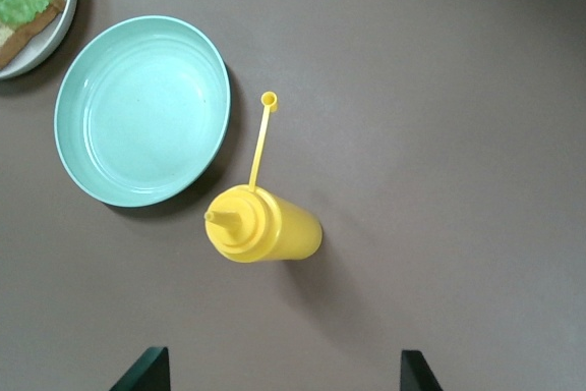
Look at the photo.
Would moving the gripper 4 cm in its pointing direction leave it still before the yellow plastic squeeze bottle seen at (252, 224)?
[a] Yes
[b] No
[a]

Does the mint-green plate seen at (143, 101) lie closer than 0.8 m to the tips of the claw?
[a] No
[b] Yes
[b]

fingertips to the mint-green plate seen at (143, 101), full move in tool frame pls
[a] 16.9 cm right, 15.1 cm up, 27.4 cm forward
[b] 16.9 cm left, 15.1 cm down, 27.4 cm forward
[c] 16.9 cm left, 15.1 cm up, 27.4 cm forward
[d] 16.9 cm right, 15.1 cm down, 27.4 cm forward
[c]

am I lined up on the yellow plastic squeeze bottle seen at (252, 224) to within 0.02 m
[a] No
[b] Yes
[a]

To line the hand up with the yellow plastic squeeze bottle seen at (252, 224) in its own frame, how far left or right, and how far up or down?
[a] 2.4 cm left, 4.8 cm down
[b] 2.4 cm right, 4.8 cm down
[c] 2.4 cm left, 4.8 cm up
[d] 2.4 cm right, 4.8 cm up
[c]

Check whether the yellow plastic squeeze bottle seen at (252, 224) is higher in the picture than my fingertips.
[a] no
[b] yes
[b]

